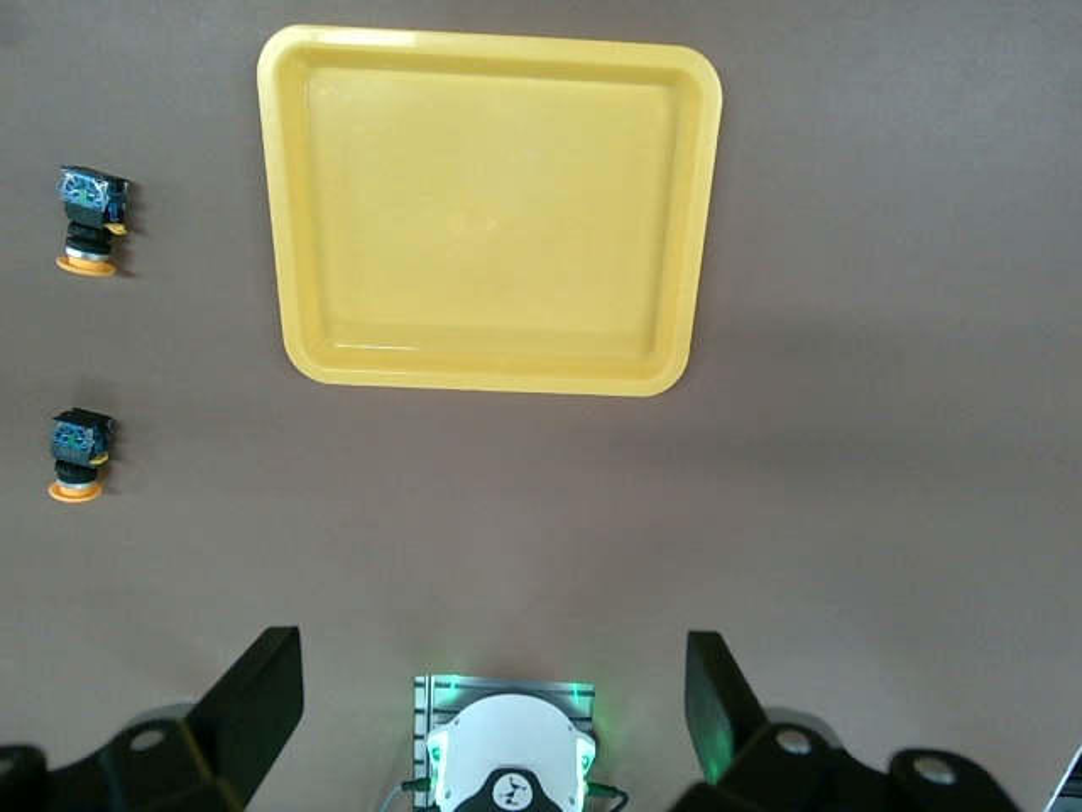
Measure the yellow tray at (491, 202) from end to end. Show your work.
Actual size ≈ 33.3 cm
Edge pixels: (271, 202), (703, 223)
Size in pixels = √((703 − 271)² + (223 − 202)²) = 433 px
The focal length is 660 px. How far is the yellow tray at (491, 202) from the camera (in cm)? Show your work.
Depth = focal length × actual size ÷ size in pixels = 660 × 33.3 ÷ 433 = 50.8 cm
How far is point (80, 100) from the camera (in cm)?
49.3
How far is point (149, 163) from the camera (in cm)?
51.0
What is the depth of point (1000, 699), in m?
0.725
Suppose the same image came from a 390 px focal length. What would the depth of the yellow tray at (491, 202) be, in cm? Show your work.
Depth = focal length × actual size ÷ size in pixels = 390 × 33.3 ÷ 433 = 30.0 cm
